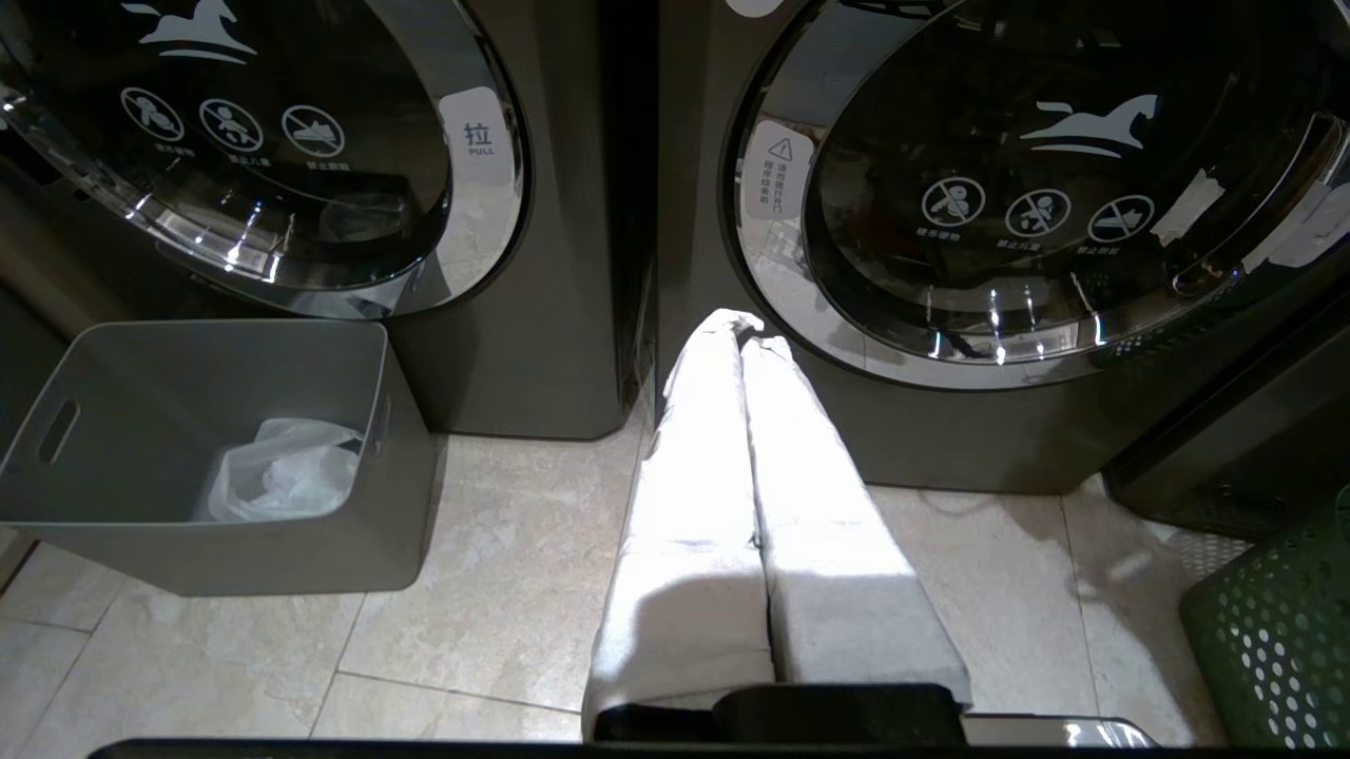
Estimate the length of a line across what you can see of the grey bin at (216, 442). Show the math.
Physical size ≈ 36.2 cm
Opposite edges: (214, 322), (219, 595)
Size in pixels = √((219 - 214)² + (595 - 322)²) = 273 px
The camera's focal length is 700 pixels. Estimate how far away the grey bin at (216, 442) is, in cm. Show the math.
Depth = focal length × physical size / size in pixels = 700 × 36.2 / 273 = 92.8 cm
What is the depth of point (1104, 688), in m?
0.94
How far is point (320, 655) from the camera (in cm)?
93.1
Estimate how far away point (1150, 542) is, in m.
1.05
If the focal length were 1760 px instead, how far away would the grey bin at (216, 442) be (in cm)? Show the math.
Depth = focal length × physical size / size in pixels = 1760 × 36.2 / 273 = 233.4 cm
